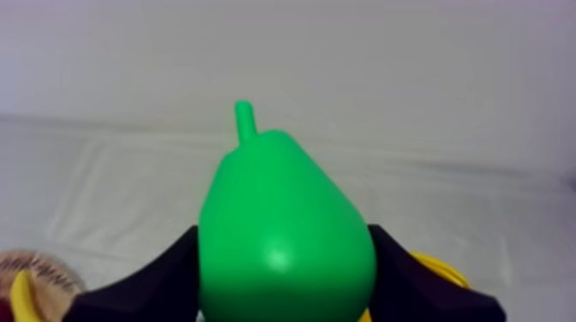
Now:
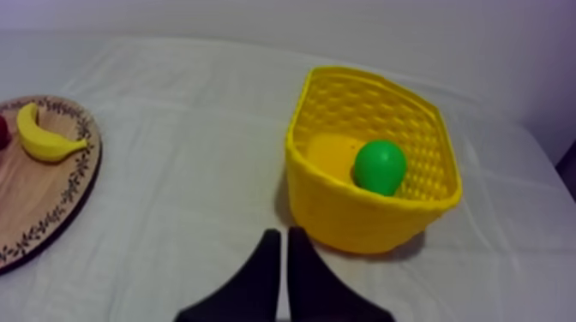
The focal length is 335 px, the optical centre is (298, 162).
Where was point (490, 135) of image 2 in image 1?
[534, 227]
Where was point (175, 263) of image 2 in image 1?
out of view
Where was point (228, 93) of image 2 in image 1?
hidden
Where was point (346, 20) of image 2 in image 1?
[377, 103]
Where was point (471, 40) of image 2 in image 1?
[531, 114]
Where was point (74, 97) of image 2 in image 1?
[64, 249]
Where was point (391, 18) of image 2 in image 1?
[435, 97]
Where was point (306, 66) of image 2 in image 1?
[327, 164]
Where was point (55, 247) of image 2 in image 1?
out of view
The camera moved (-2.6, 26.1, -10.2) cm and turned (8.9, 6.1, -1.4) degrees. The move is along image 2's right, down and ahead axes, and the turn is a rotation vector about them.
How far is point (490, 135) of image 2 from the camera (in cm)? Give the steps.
Same point in image 1: (534, 227)
Lens distortion: too large to triangulate
Estimated depth ~ 60.6 cm
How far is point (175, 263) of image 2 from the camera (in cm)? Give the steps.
Same point in image 1: out of view, so can't triangulate
Estimated depth ~ 28.2 cm
